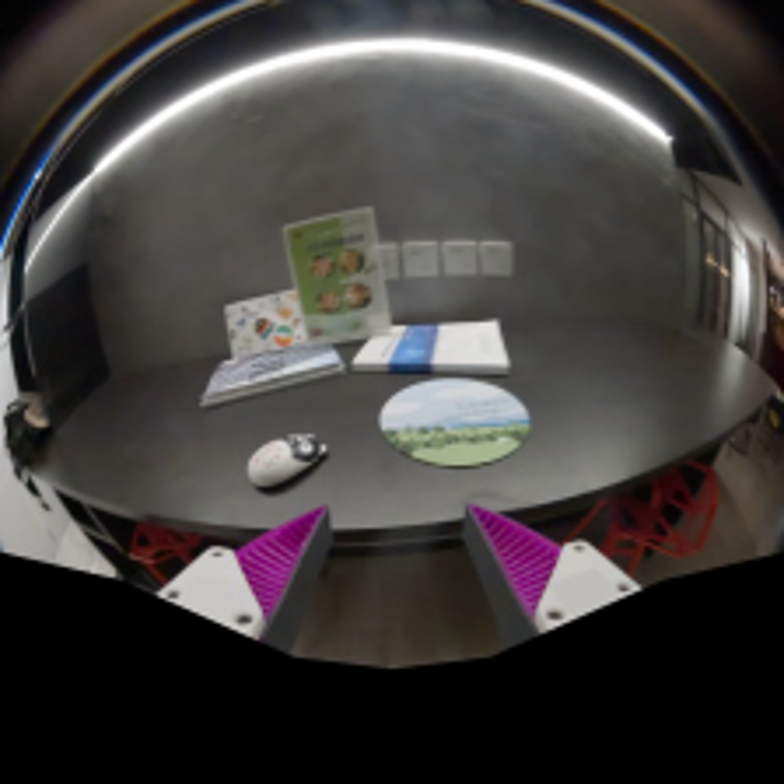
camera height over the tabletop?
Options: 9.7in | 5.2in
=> 9.7in
